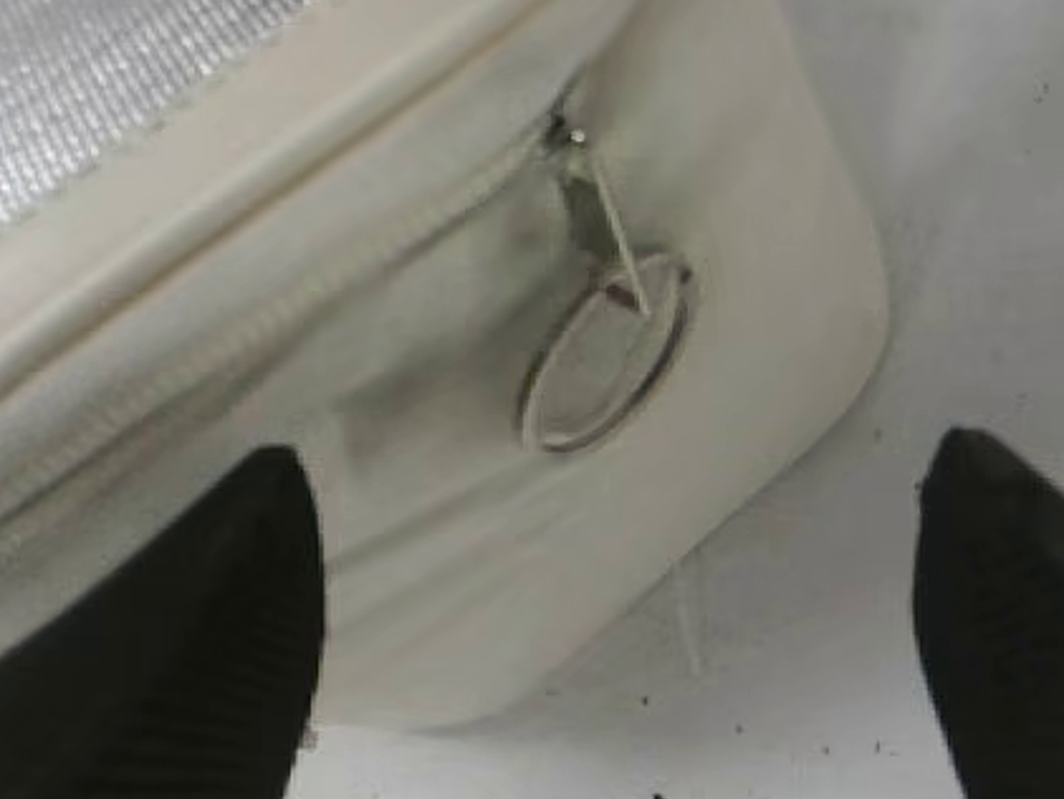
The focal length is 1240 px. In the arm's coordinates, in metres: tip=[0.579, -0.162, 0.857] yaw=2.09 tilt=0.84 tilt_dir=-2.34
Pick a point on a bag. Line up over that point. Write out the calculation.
Bag: pixel (342, 109)
Spot straight below the gripper: (777, 632)
Offset right in the image ≈ -0.017 m
Offset up in the image ≈ 0.035 m
Image right, in the arm's axes = (cos(yaw), sin(yaw)) = (cos(2.09), sin(2.09)) = (-0.496, 0.868)
Image up, in the arm's axes = (-sin(yaw), cos(yaw)) = (-0.868, -0.496)
Move = offset right × image right + offset up × image up = -0.017 × (-0.496, 0.868) + 0.035 × (-0.868, -0.496) = (-0.022, -0.032) m
New position = tip + move = (0.579, -0.162) + (-0.022, -0.032) = (0.557, -0.194) m
Length of the move = √((-0.022)² + (-0.032)²) = 0.039 m
Lined up to begin with (within 0.02 m)? 0.039 ≥ 0.02, so no
